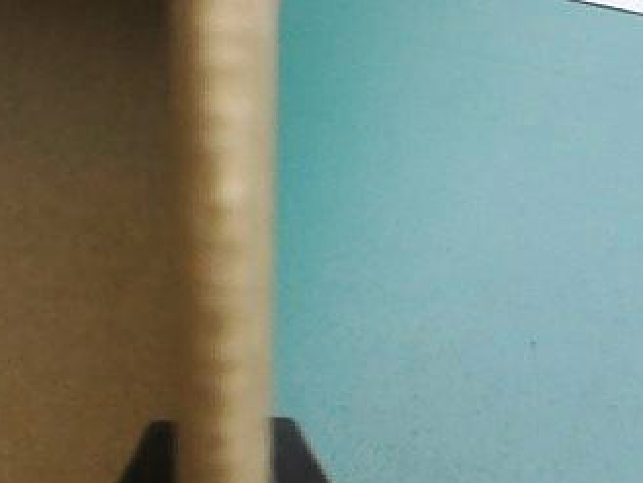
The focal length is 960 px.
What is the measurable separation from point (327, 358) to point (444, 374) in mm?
56

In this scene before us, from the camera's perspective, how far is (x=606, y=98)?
54.8cm

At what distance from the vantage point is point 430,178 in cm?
52.7

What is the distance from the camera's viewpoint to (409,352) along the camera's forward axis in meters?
0.479

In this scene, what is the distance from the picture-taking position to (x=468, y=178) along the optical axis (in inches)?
20.71

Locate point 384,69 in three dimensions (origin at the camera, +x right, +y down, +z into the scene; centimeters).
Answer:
(3.6, -9.9, 56.4)

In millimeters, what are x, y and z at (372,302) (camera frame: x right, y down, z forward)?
(25, 31, 493)

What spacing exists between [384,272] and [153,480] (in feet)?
1.323

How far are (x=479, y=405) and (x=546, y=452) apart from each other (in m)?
0.035

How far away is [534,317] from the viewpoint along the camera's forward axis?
1.597 feet

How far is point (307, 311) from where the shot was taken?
0.490m

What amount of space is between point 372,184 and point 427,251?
0.049 metres

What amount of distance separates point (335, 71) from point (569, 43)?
0.132 meters

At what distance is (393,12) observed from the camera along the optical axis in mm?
584

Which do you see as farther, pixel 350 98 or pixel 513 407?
pixel 350 98

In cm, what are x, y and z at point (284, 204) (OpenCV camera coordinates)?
(-2.0, -2.0, 52.2)

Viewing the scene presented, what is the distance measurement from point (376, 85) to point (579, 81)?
110mm

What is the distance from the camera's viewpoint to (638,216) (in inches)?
20.18

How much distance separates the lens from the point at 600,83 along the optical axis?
0.554 meters
